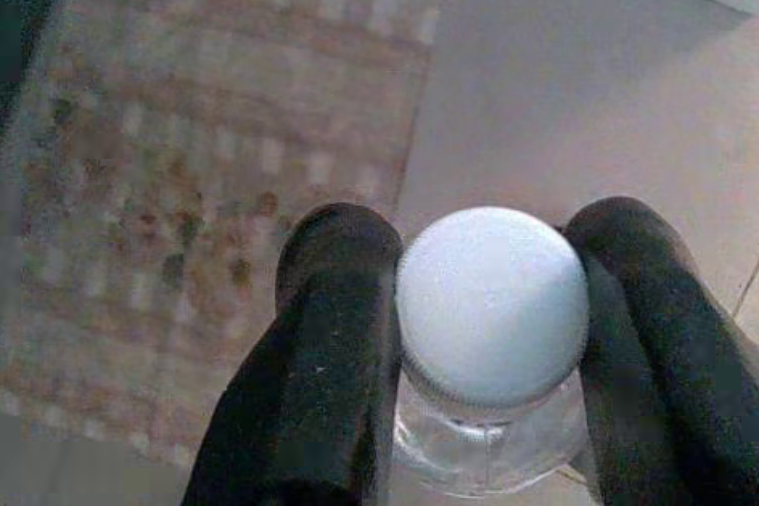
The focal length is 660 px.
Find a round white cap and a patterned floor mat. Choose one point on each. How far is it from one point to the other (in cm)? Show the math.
Round white cap: pixel (492, 304), depth: about 8.3 cm
Patterned floor mat: pixel (209, 129), depth: about 69.5 cm
Difference in the image plane: about 27.1 cm
Depth difference = 69.5 - 8.3 = 61.2 cm
Straight-line distance = sqrt(difference in the image plane^2 + depth difference^2) = sqrt(27.1^2 + 61.2^2) = 66.9 cm
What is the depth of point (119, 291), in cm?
71.6
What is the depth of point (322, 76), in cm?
68.3
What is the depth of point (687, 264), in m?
0.083
